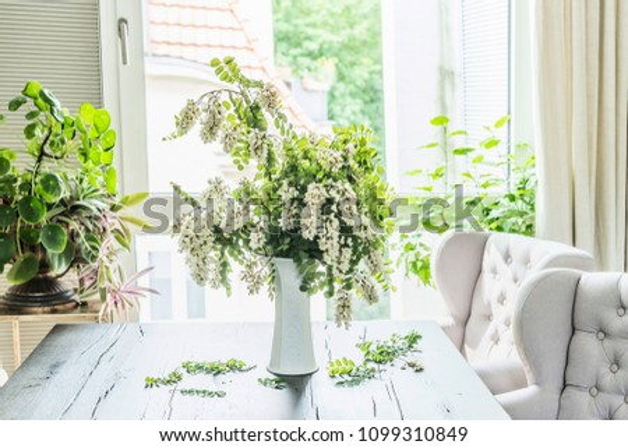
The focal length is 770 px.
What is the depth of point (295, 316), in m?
1.67
